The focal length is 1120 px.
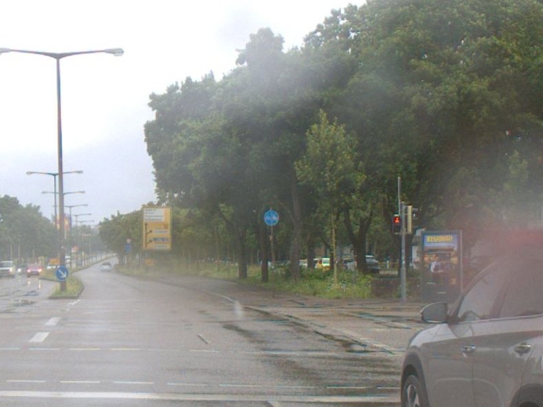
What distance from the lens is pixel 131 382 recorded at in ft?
46.8

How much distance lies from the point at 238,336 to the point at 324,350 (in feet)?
10.5

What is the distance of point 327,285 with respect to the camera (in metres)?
48.7

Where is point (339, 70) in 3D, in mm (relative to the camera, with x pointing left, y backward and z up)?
(-3096, -52841, 5844)

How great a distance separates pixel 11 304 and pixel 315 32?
88.3ft

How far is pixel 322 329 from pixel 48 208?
79.2ft

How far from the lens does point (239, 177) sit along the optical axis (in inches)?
2148

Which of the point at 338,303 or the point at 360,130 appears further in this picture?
the point at 360,130

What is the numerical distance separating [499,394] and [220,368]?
9.73 metres

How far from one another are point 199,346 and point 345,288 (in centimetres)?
2489

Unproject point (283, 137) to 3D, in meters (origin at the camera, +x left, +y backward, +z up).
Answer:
(-0.53, -52.26, 2.90)

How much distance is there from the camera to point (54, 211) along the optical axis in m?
46.6

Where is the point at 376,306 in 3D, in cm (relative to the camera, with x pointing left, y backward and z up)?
(-351, -3814, -332)

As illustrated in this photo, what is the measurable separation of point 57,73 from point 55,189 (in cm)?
470

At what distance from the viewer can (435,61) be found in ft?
172

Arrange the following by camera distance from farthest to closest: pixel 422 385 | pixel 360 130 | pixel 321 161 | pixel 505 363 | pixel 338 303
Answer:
pixel 360 130 → pixel 321 161 → pixel 338 303 → pixel 422 385 → pixel 505 363

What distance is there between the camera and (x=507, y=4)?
1787cm

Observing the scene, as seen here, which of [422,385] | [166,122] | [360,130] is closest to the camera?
[422,385]

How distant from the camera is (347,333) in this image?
24.0 metres

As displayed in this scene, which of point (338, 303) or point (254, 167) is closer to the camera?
point (338, 303)

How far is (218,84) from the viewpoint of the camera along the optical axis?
212 feet

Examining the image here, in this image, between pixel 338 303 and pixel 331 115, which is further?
pixel 331 115

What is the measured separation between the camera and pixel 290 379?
1582cm
